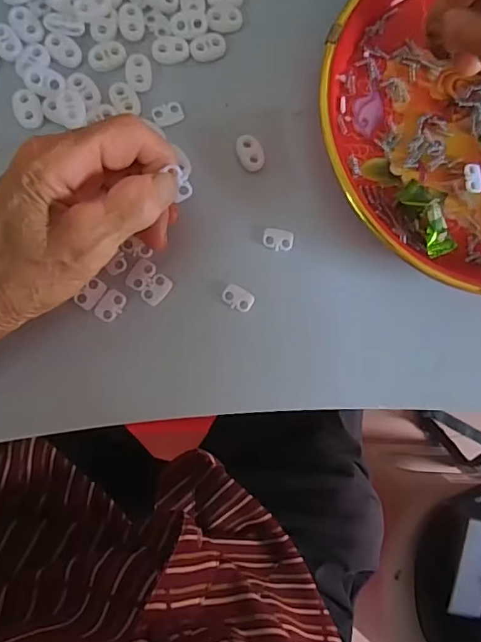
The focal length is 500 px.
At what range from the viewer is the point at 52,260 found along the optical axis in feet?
0.70

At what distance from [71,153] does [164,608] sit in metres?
0.25

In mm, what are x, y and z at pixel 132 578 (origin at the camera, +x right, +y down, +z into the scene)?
(-65, 156, 308)

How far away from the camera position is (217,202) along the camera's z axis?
296 millimetres

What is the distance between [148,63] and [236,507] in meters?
0.34

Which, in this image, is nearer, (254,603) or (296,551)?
(254,603)

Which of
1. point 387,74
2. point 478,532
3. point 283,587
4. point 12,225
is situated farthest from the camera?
point 478,532

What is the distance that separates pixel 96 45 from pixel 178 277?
0.14 meters

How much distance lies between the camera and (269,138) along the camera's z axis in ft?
0.99

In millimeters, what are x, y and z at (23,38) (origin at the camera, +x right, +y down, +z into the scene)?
(-123, -161, 284)

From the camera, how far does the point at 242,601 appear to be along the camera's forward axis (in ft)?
1.02

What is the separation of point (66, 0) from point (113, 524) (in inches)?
13.97

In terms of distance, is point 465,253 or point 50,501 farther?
point 50,501

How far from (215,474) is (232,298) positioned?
0.19 m

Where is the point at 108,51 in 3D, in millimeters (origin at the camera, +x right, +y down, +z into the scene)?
(-77, -158, 291)

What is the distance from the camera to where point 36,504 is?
39.9cm

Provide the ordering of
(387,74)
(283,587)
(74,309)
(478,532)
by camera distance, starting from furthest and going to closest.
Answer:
(478,532) → (283,587) → (387,74) → (74,309)

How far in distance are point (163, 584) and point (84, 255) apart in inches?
7.77

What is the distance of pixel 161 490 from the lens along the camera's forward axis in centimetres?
41.9

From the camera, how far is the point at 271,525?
1.358 feet

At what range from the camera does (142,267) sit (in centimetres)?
28.7

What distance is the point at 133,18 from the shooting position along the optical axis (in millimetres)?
294

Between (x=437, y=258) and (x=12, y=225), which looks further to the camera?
(x=437, y=258)
